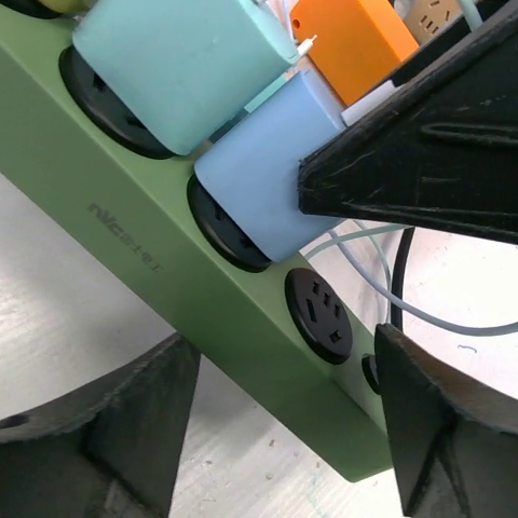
With image x growing to the right, if the target is the light-blue charger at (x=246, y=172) and the gripper is at the plug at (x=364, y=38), is the error (target x minus gripper x) positive or negative?

negative

In standard image coordinates, where y grows downward, which of the plug or the light-blue charger has the larger y value?

the light-blue charger

Suppose the picture is rotated 180 degrees. Which side of the gripper would the plug then be on, left or right?

left

A rope from the camera is just long enough to reach the plug. Would it reach the light-blue charger too?

yes

Suppose the lens is sharp at the distance of the light-blue charger. Is the plug blurry from being in front of the focus or behind the focus?

behind the focus

Once the picture is rotated 180 degrees, which would have the larger top-origin y pixel value, the light-blue charger or the plug?

the plug

